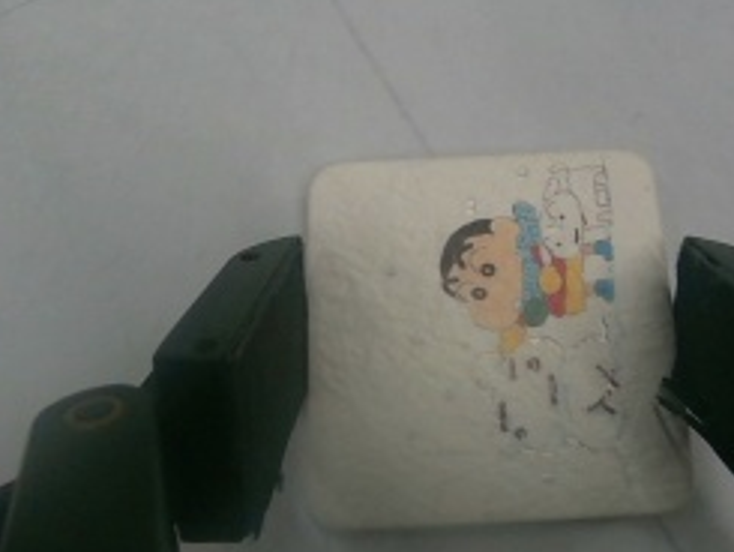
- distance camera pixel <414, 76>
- 12.0 cm.
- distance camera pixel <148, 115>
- 12.2 cm.
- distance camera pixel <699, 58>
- 11.6 cm.
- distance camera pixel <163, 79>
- 12.4 cm.
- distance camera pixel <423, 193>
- 9.3 cm.
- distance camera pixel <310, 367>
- 9.1 cm.
